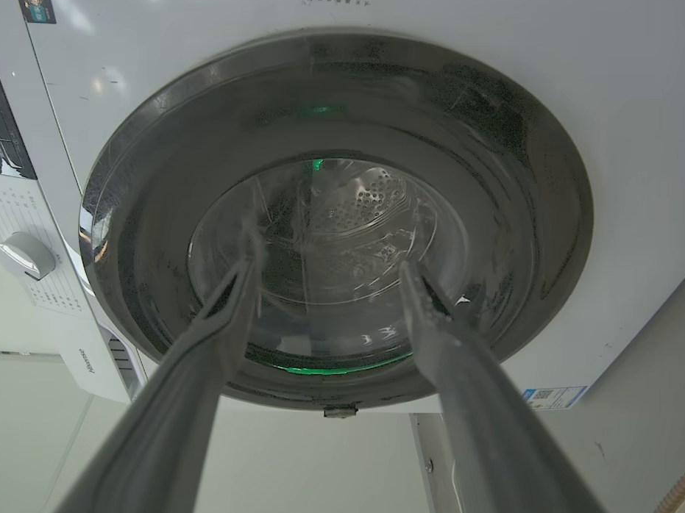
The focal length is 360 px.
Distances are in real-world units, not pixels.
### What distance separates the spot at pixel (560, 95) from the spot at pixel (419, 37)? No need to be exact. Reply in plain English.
Estimated: 14 centimeters.

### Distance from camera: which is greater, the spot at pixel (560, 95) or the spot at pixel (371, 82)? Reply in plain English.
I'd go with the spot at pixel (560, 95).

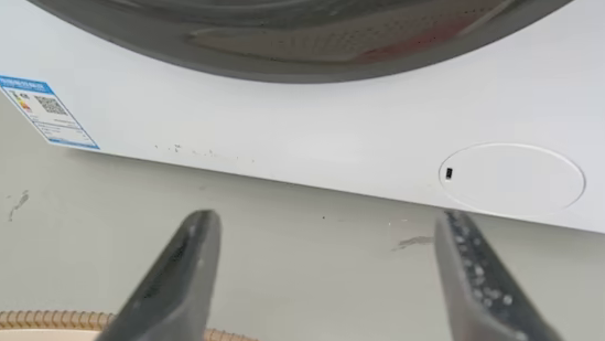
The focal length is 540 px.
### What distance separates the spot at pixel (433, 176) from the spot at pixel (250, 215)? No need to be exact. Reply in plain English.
Estimated: 21 centimeters.

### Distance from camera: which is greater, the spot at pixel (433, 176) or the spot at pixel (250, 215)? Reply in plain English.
I'd go with the spot at pixel (250, 215).

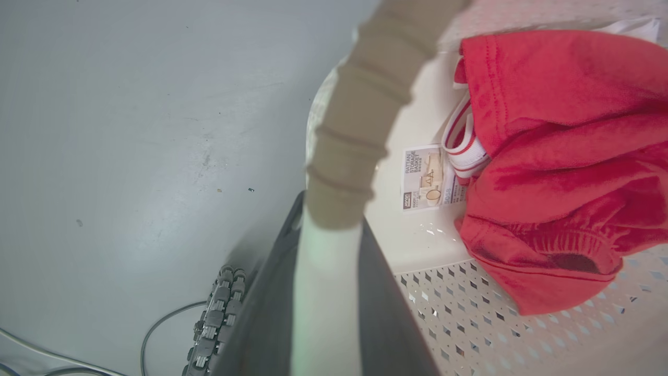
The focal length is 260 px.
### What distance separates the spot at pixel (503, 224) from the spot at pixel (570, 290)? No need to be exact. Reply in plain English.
Estimated: 7 centimeters.

